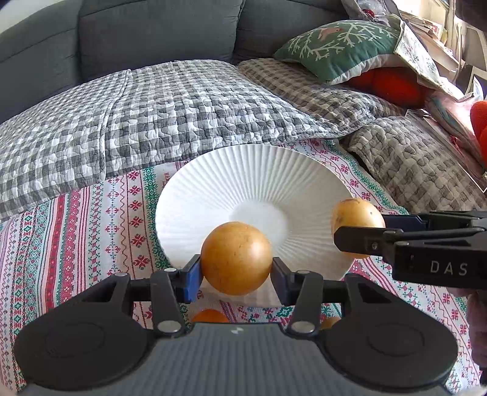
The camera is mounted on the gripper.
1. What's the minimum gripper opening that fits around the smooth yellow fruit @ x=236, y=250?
0.044 metres.
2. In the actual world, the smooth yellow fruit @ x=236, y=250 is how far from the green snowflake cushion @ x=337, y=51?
0.501 metres.
